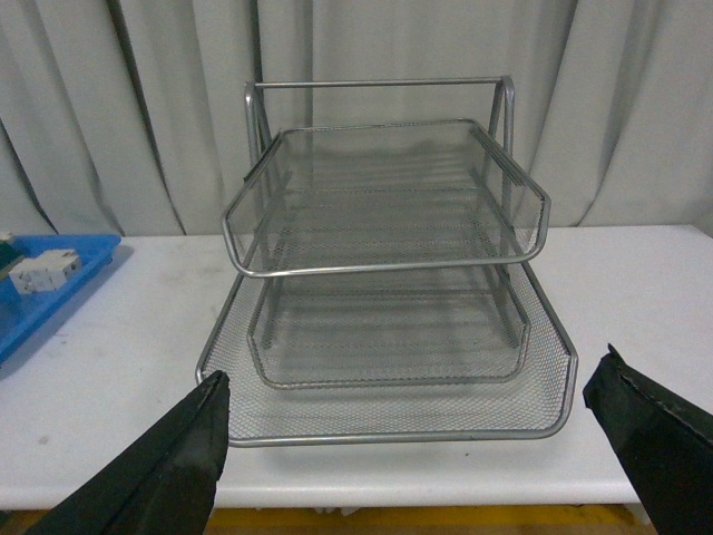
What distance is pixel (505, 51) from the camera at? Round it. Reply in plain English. Depth: 23 inches.
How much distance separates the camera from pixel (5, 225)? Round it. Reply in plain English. 30 inches from the camera.
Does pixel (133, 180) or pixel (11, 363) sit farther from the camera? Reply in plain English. Pixel (133, 180), by depth.
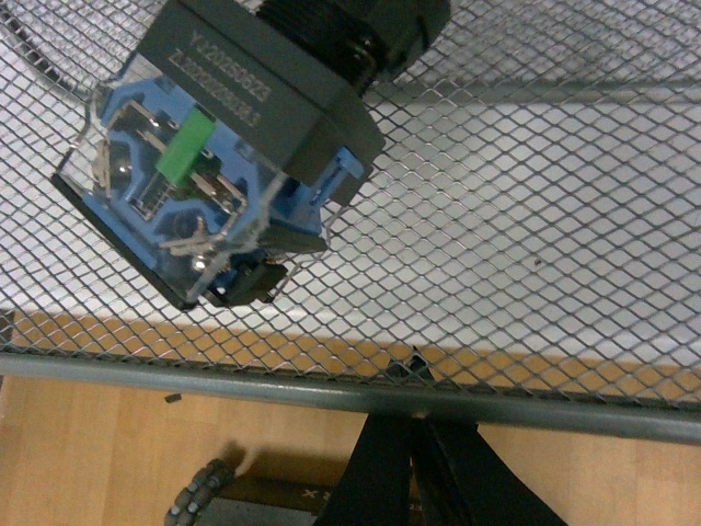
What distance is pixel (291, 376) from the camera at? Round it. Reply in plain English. Depth: 3 inches.
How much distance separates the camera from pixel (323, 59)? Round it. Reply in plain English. 3 inches from the camera.
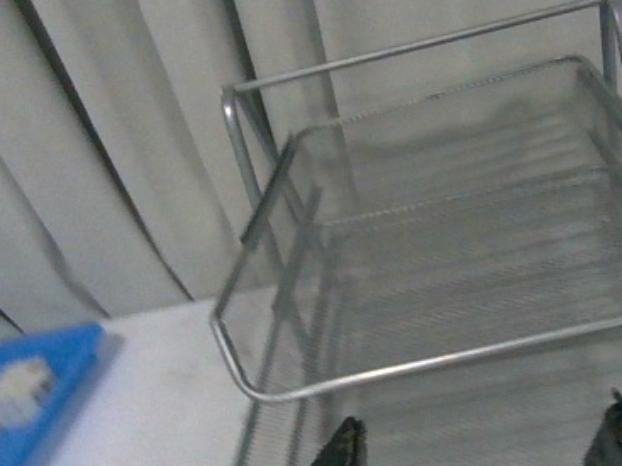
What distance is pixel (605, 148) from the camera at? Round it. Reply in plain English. Depth: 20 inches.
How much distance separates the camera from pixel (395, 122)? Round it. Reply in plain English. 25 inches from the camera.
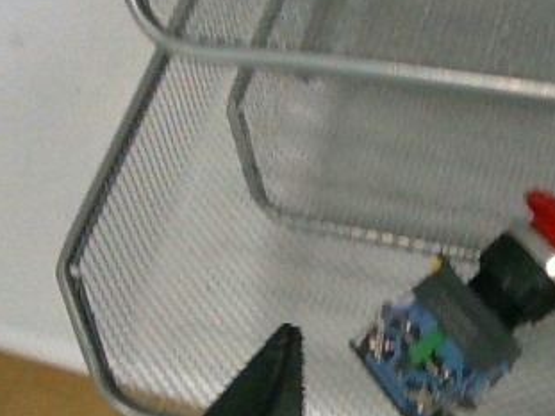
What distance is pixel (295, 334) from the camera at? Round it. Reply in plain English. Depth: 4 inches.
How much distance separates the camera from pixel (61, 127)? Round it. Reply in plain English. 17 inches from the camera.
